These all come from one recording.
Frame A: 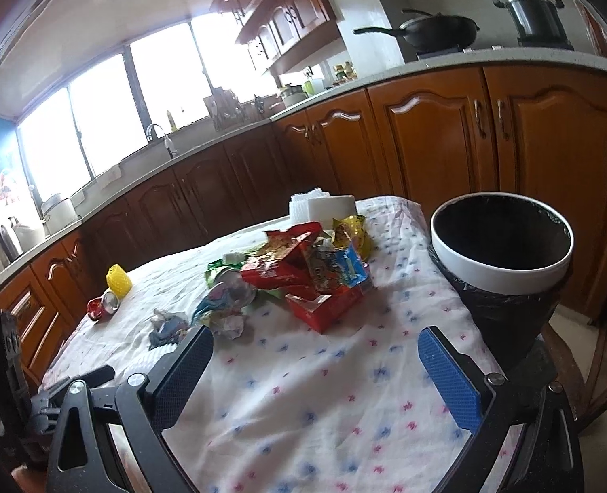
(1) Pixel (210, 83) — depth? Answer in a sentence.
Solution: From where the picture was taken, pixel (210, 83) is about 175.5 cm away.
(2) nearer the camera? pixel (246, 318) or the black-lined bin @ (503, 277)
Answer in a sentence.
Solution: Of the black-lined bin @ (503, 277) and pixel (246, 318), the one nearer the lens is the black-lined bin @ (503, 277).
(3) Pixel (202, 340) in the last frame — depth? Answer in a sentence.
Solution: Measured from the camera, pixel (202, 340) in the last frame is 9.9 cm away.
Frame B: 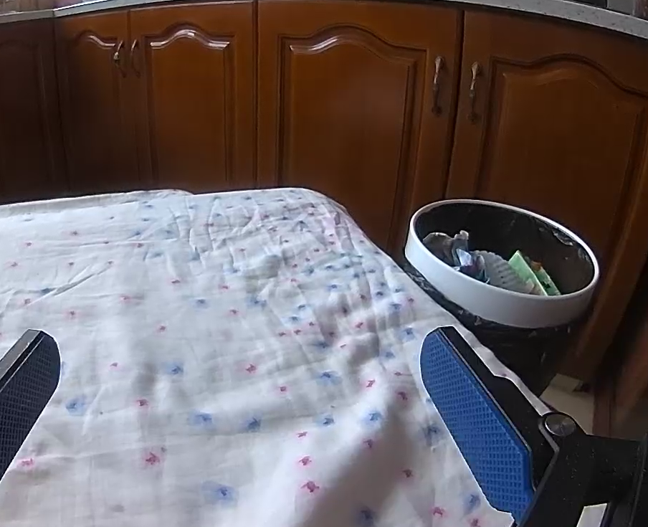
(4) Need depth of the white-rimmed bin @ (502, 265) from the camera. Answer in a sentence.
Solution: In camera coordinates, the white-rimmed bin @ (502, 265) has a depth of 39.1 cm.
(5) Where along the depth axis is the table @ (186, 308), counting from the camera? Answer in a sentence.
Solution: Relative to the camera, the table @ (186, 308) sits at a depth of 32.0 cm.
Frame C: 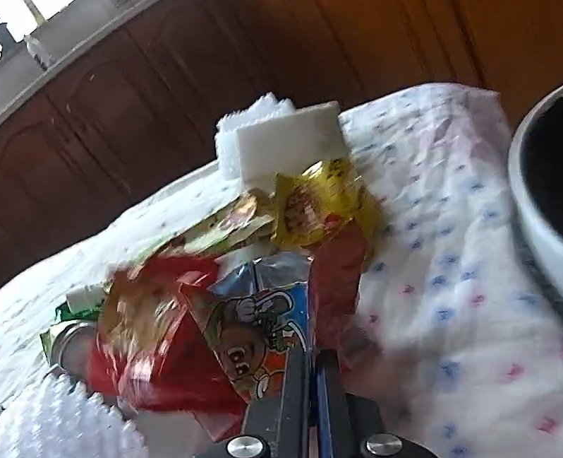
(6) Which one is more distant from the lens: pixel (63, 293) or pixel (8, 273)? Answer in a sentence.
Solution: Of pixel (63, 293) and pixel (8, 273), the more distant from the viewpoint is pixel (8, 273).
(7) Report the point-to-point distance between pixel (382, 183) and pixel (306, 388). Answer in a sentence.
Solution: Pixel (306, 388) lies at a distance from pixel (382, 183) of about 19.0 cm.
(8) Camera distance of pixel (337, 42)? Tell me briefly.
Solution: The camera depth at pixel (337, 42) is 108.0 cm.
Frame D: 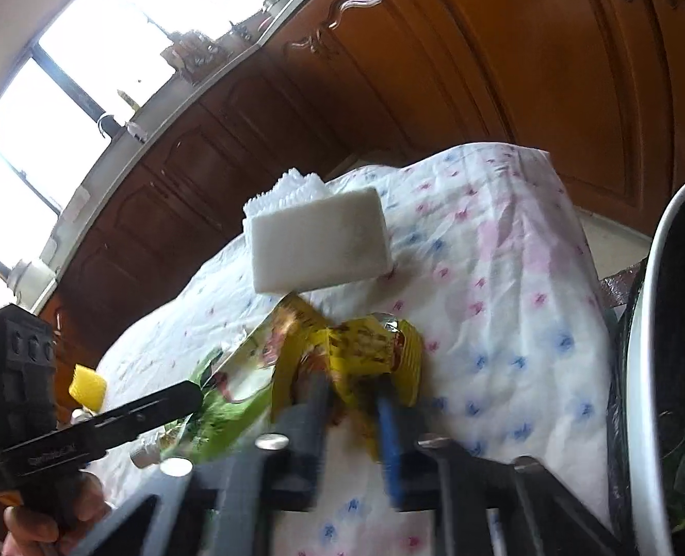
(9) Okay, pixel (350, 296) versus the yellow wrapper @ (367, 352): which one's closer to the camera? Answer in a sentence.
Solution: Between pixel (350, 296) and the yellow wrapper @ (367, 352), the one that comes first in depth is the yellow wrapper @ (367, 352).
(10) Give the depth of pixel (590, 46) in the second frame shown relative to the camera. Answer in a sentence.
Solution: The distance from the camera to pixel (590, 46) in the second frame shown is 59.0 cm.
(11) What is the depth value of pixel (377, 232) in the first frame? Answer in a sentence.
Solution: The image puts pixel (377, 232) in the first frame at a depth of 35.2 cm.
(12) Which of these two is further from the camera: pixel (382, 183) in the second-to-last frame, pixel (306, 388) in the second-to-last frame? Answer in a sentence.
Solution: Between pixel (382, 183) in the second-to-last frame and pixel (306, 388) in the second-to-last frame, the more distant from the lens is pixel (382, 183) in the second-to-last frame.
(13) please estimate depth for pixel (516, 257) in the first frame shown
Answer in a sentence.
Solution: The camera depth at pixel (516, 257) in the first frame shown is 28.9 cm.
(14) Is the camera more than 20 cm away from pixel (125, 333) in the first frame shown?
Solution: Yep.
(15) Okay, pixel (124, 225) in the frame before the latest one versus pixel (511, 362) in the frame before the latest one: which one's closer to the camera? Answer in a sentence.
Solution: Between pixel (511, 362) in the frame before the latest one and pixel (124, 225) in the frame before the latest one, the nearer to the camera turns out to be pixel (511, 362) in the frame before the latest one.
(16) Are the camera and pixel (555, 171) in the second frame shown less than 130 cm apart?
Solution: Yep.
